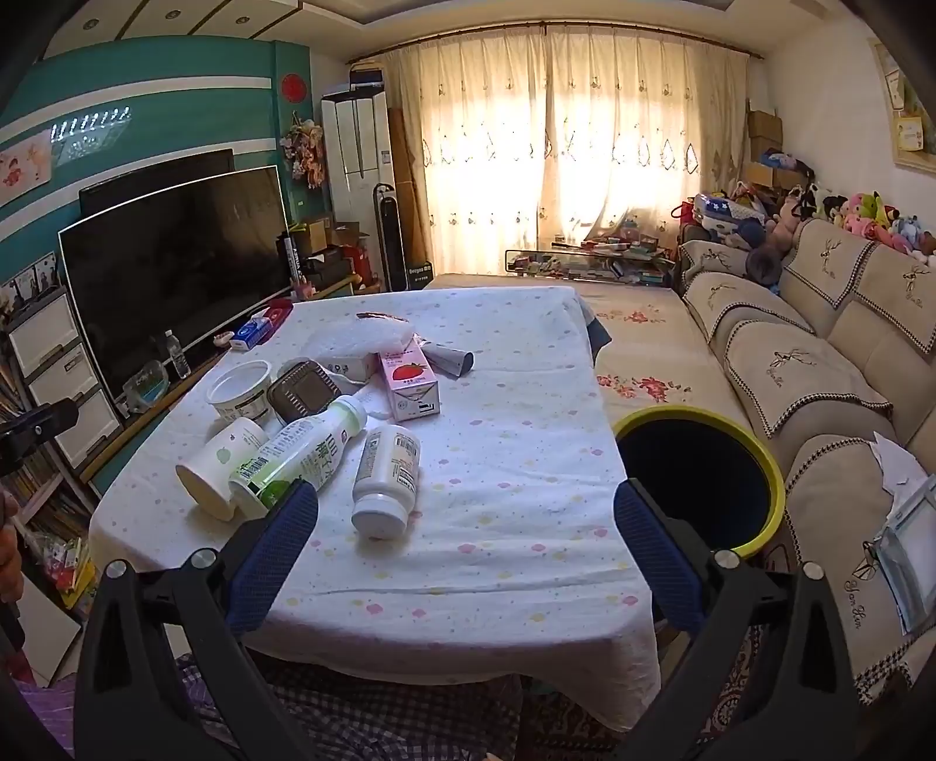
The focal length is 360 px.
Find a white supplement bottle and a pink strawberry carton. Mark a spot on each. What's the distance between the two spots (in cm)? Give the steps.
White supplement bottle: at (388, 471), depth ≈ 25.1 cm
Pink strawberry carton: at (410, 379), depth ≈ 36.0 cm
Gap in the image plane ≈ 6.8 cm
Depth gap = 36.0 - 25.1 = 10.9 cm
Straight-line distance = √(gap in the image plane² + depth gap²) = √(6.8² + 10.9²) = 12.8 cm
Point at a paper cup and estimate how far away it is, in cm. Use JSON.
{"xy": [203, 474], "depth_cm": 23.2}
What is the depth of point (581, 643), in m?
0.17
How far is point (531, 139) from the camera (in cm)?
233.9
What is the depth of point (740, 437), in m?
0.36
